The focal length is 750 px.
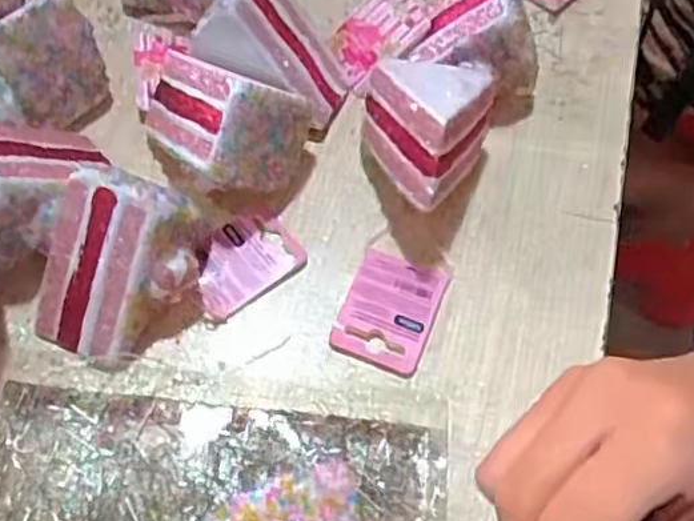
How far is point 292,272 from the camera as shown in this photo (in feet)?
1.270

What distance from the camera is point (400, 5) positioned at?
0.437 m

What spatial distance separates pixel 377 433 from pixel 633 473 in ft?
0.496

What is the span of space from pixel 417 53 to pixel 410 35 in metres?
0.012

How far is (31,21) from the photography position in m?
0.375

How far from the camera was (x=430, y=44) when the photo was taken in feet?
1.406

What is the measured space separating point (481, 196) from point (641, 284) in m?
0.699

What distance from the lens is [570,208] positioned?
0.421 meters

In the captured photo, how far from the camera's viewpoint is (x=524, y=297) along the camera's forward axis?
391 millimetres

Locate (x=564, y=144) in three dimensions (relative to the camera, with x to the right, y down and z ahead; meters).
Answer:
(0.125, -0.067, 0.438)

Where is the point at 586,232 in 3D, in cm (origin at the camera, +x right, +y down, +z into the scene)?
(13.0, -1.5, 41.2)

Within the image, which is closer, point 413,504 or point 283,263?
point 413,504

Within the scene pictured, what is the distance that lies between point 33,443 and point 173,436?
0.204 ft

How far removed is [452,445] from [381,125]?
0.162m

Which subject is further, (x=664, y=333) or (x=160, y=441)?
(x=664, y=333)

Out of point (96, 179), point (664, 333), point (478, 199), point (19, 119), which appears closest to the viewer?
point (96, 179)

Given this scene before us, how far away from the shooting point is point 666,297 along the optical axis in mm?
1050

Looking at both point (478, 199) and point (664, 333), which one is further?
point (664, 333)

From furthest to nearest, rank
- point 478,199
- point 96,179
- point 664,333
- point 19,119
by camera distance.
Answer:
point 664,333, point 478,199, point 19,119, point 96,179

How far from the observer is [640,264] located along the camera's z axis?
1011 millimetres

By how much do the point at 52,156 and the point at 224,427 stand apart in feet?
0.532

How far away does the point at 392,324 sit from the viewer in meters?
0.374

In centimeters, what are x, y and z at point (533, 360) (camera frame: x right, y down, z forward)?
(9.2, 4.9, 37.5)
